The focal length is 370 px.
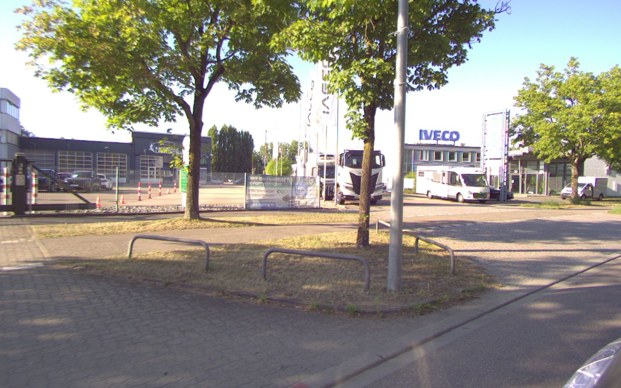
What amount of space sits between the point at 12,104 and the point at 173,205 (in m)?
48.1

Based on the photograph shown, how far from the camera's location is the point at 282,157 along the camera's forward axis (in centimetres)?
4120

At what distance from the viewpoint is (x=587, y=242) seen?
10.5m

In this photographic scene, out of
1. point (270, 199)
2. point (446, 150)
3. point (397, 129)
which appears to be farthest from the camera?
point (446, 150)

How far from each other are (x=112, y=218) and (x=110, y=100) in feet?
11.5

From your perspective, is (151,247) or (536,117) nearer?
(151,247)

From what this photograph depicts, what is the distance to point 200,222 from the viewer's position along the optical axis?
10.4 metres

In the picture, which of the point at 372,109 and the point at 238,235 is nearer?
the point at 372,109

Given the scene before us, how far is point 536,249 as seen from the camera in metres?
9.06

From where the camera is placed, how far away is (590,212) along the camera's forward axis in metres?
21.0

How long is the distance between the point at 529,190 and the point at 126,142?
56.9m

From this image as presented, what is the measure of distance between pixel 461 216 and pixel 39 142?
191ft

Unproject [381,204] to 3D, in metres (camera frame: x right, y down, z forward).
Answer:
(4.21, 0.61, 21.91)

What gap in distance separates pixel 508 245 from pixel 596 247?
8.26 feet

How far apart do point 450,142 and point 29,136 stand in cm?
5785

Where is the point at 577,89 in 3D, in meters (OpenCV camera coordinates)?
(18.47, -6.98, 26.06)

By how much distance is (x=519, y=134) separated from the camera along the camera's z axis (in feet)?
113

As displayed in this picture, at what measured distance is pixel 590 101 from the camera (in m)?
28.0

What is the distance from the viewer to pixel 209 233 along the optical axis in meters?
8.92

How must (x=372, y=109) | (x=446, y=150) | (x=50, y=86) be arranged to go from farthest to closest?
(x=446, y=150), (x=50, y=86), (x=372, y=109)

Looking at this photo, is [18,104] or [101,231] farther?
[18,104]

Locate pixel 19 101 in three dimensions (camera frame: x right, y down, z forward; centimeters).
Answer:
(-4077, -1248, 4940)

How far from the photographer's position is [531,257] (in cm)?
798
